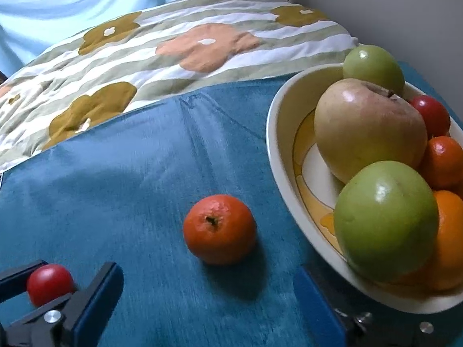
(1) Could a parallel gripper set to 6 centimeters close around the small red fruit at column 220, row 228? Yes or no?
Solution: Yes.
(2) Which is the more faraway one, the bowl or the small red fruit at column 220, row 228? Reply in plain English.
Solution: The farther one is the bowl.
